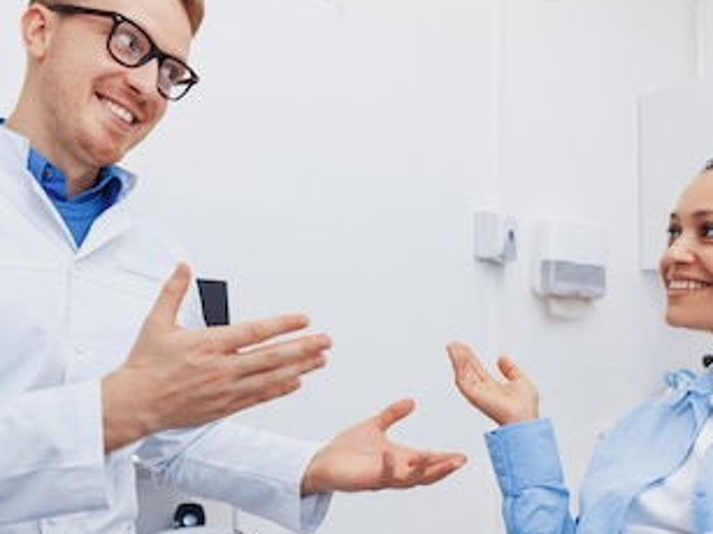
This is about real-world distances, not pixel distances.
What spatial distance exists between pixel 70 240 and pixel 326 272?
1.16 metres

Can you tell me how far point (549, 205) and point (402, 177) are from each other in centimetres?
54

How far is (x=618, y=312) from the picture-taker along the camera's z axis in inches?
122

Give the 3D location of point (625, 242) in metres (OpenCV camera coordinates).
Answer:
(0.84, -0.07, 3.17)

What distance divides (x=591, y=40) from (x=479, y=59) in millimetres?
485

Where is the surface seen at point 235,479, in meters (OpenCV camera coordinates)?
(-0.17, 0.30, 1.43)

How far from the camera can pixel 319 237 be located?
2460 millimetres

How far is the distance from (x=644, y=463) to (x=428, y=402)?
4.08 feet

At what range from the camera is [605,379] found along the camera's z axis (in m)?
3.05

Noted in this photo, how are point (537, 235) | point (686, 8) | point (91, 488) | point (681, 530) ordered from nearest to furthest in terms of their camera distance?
point (91, 488) < point (681, 530) < point (537, 235) < point (686, 8)

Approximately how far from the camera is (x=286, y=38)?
2.47 metres

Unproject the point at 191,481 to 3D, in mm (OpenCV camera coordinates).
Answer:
(-241, 314, 1478)

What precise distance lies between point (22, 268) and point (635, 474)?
33.7 inches

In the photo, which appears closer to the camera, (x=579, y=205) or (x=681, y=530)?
(x=681, y=530)

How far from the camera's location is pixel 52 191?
1455 millimetres

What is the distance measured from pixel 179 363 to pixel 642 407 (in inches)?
33.0

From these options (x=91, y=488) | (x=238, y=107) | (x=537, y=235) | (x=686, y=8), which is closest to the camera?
(x=91, y=488)

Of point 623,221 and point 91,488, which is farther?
point 623,221

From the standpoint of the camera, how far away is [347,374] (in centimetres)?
246

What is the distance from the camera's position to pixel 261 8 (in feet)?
7.97

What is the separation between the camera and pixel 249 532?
2.27 metres

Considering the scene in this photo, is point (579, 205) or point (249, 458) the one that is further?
point (579, 205)

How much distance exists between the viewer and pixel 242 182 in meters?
2.34
